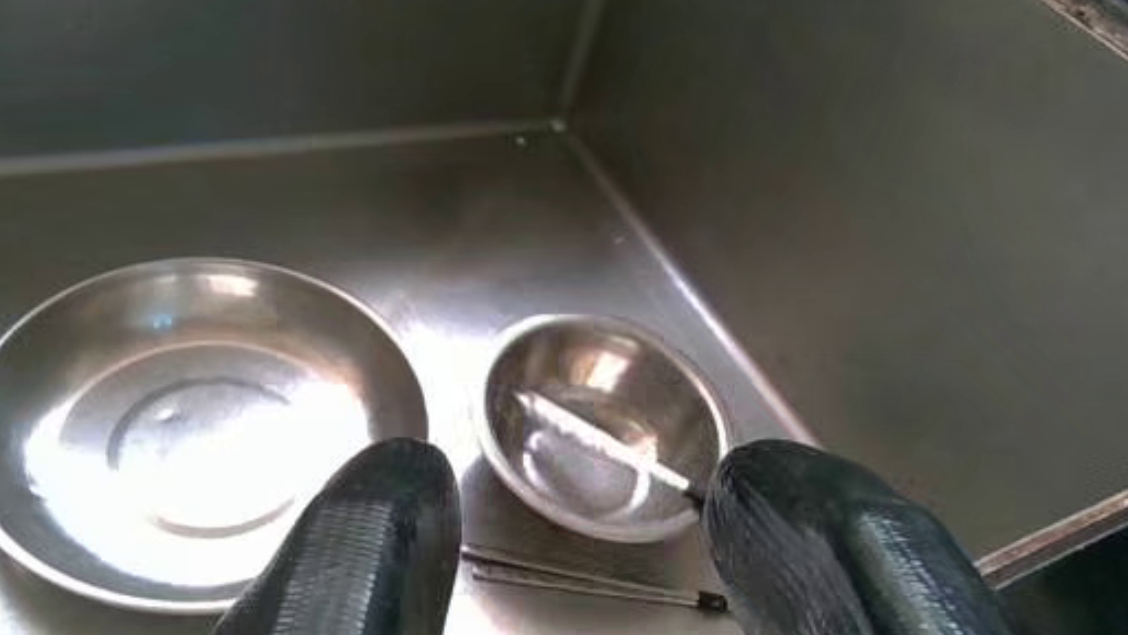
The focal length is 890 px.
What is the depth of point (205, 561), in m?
0.36
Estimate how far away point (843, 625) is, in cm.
6.8
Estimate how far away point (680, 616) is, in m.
0.40
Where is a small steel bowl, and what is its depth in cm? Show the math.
Pixel: (159, 418)
Opposite edges: (13, 558), (327, 286)
Span in the image = sqrt((327 - 13)^2 + (558 - 286)^2) = 415 px
Real span ≈ 17.8 cm
Depth = focal length * real span / span in the image = 890 * 17.8 / 415 = 38.2 cm
